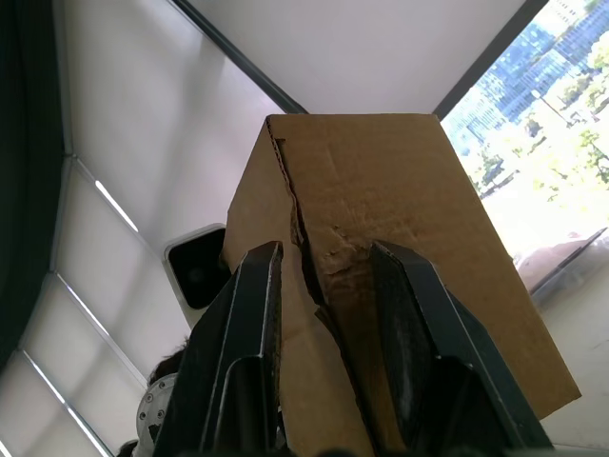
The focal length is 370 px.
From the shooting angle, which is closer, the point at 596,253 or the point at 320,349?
the point at 320,349

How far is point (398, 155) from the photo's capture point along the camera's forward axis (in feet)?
0.414

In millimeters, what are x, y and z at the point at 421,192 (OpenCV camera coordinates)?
(39, -11, 123)

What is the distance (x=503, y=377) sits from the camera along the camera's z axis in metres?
0.062

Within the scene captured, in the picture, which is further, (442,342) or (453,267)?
(453,267)

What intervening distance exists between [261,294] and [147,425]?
0.227m

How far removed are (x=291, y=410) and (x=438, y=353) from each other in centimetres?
7.7

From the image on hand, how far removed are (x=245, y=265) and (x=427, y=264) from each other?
0.040 m

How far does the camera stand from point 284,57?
2.706 ft

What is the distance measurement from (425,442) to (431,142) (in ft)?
0.332

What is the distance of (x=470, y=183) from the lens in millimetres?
133

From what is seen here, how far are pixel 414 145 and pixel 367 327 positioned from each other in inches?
2.77

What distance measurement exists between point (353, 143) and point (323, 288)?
0.051m

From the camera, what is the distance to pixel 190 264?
215 mm

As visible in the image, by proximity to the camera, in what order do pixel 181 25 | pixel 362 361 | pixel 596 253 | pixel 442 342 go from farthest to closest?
1. pixel 181 25
2. pixel 596 253
3. pixel 362 361
4. pixel 442 342

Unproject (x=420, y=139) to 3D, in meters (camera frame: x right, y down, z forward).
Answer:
(0.042, -0.032, 0.134)

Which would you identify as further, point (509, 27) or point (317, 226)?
point (509, 27)

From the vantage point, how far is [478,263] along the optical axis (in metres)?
0.119

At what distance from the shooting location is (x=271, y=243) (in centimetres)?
9.2

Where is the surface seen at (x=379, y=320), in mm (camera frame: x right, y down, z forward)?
(19, 23, 92)

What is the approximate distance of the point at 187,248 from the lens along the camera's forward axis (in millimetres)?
214

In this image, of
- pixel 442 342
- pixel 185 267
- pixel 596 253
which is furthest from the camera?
pixel 596 253

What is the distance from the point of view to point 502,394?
6.0cm
